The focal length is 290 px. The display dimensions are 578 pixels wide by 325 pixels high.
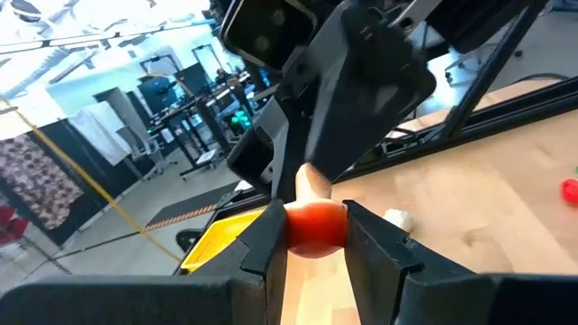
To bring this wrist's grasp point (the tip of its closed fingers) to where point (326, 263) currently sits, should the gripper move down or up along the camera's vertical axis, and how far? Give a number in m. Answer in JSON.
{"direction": "down", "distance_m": 0.117}

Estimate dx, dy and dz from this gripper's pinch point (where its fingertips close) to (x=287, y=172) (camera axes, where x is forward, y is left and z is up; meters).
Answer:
(0.014, 0.012, 0.016)

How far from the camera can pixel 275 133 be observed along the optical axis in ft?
0.533

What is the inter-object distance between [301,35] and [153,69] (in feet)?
17.851

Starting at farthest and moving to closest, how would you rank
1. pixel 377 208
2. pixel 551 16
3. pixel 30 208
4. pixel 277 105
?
pixel 30 208 > pixel 551 16 > pixel 377 208 > pixel 277 105

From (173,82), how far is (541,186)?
460.3 centimetres

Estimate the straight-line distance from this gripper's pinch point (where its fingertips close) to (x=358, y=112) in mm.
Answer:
45

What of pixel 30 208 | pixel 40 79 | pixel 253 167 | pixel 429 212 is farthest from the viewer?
pixel 40 79

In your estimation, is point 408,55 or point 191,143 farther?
point 191,143

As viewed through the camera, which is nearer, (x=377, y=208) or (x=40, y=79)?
(x=377, y=208)

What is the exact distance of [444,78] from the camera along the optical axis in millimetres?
2942

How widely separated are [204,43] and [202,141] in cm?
200.4

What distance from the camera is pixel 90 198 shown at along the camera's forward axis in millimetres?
4638

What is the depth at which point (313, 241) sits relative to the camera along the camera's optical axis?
3.68 inches

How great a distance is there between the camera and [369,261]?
0.079m

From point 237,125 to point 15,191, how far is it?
306.7 centimetres

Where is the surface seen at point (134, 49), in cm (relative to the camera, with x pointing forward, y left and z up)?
(497.2, 269.3, 199.3)

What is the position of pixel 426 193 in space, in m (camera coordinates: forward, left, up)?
(0.435, -0.202, -0.042)

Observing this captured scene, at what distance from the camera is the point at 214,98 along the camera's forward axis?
14.439 feet

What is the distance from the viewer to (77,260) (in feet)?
11.917

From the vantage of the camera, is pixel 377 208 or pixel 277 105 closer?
pixel 277 105

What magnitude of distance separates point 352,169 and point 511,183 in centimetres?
25.4

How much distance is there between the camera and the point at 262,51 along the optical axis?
0.181m

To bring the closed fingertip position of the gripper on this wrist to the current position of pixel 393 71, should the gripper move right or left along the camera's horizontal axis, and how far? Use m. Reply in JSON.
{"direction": "right", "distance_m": 0.037}

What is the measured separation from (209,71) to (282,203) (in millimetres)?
5498

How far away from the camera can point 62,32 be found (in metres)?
4.382

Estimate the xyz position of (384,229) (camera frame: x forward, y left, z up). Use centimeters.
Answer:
(7.8, -2.5, -1.7)
